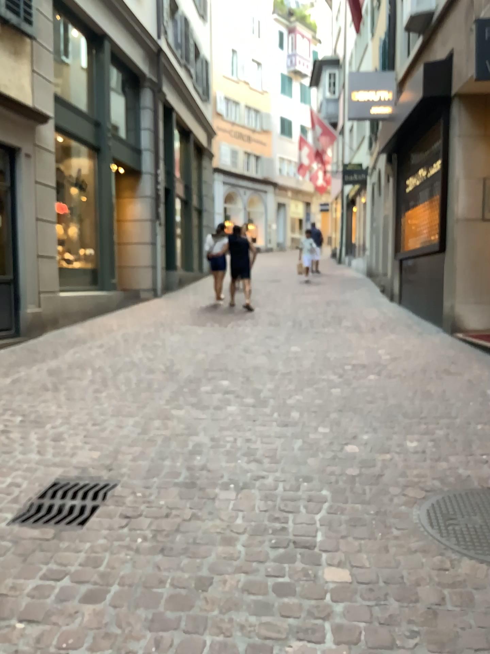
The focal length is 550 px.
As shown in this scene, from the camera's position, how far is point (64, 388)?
15.1ft

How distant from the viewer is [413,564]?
213 cm

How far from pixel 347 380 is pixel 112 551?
2.92 m

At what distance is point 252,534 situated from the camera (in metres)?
2.37

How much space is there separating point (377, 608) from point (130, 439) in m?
2.02

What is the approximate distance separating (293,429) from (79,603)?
6.35ft

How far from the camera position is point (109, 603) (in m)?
1.96

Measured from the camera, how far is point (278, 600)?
6.40ft

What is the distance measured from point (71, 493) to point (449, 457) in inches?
81.7

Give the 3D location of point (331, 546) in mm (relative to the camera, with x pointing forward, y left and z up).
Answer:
(2264, -359, -928)

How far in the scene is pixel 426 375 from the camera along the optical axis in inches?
191

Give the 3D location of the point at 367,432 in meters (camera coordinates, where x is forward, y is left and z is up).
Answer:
(3.56, -0.79, -0.72)

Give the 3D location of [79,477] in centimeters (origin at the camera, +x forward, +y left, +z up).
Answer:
(300, 89, -86)

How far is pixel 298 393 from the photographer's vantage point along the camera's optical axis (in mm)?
4453

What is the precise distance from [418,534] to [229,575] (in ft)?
2.74

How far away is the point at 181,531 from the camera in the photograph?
2.41 meters

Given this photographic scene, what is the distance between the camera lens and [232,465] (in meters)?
3.09
